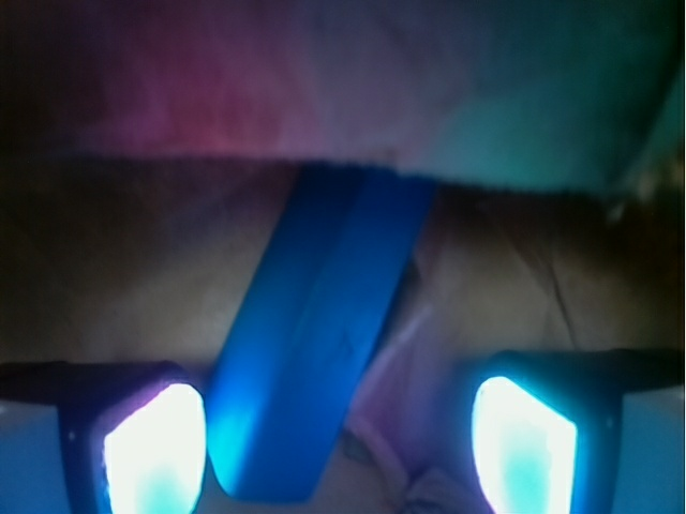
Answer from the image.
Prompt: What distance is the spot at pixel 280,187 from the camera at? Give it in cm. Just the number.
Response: 9

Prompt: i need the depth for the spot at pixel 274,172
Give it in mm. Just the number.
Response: 91

